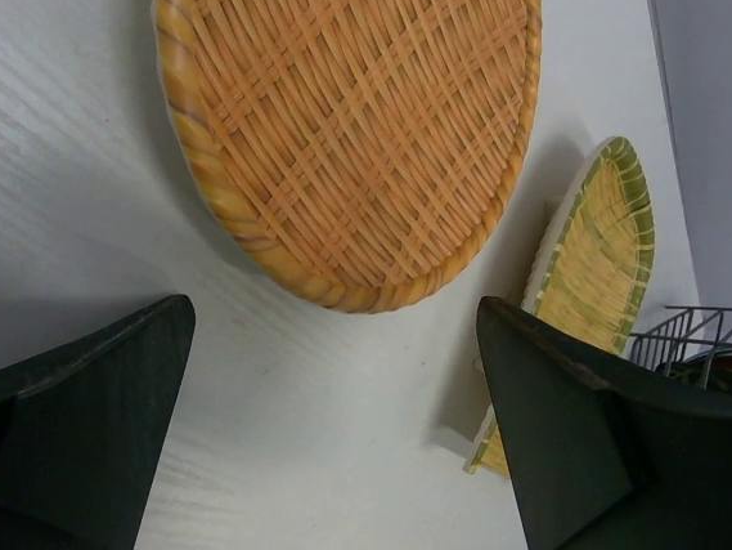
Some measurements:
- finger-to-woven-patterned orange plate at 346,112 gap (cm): 6.5
